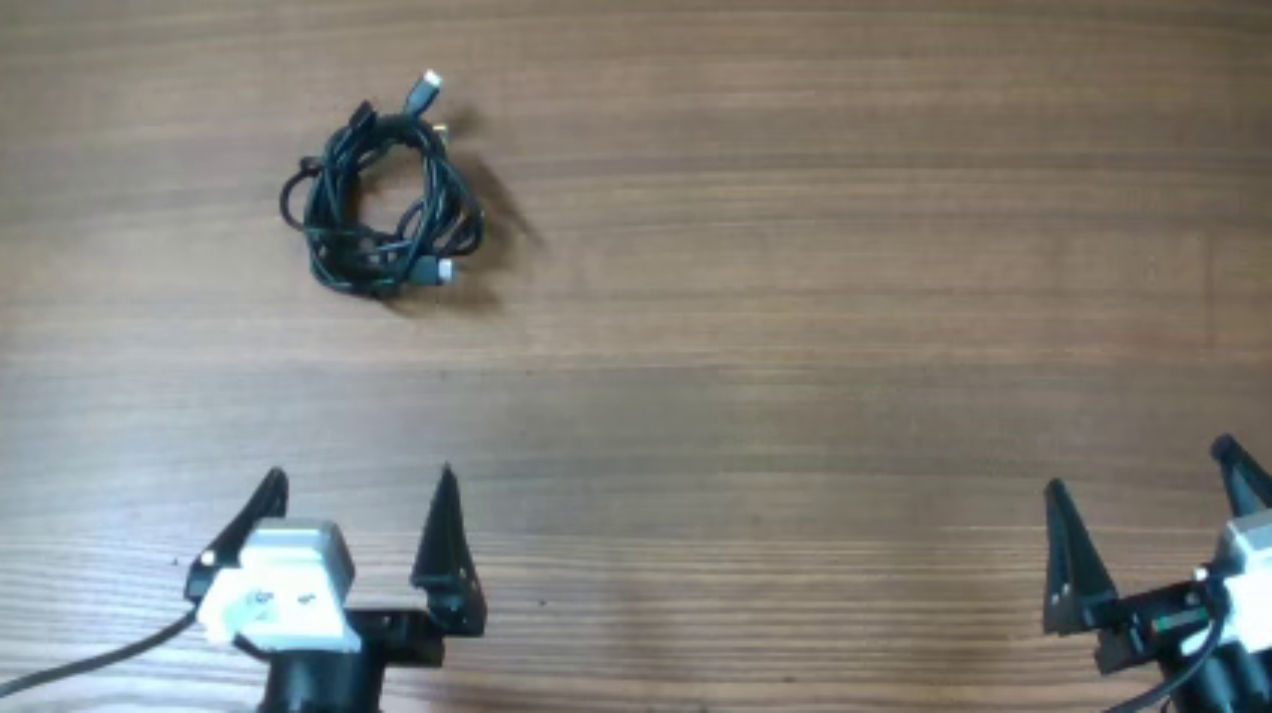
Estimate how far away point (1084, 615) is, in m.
0.67
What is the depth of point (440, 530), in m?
0.71
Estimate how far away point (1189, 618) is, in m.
0.67
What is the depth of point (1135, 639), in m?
0.67
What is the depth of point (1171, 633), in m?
0.67
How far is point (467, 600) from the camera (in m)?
0.71
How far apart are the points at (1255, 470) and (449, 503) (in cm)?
42.6
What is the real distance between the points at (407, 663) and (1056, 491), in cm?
35.6
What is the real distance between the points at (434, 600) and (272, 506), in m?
0.12
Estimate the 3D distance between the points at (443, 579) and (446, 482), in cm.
6.7
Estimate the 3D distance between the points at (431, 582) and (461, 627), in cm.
5.4
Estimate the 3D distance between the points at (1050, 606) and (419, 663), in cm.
33.7
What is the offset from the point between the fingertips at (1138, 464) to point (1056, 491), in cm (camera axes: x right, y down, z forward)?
-4.7, 1.4, -1.6
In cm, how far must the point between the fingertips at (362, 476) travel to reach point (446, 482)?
5.3
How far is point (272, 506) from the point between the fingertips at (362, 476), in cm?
5.3
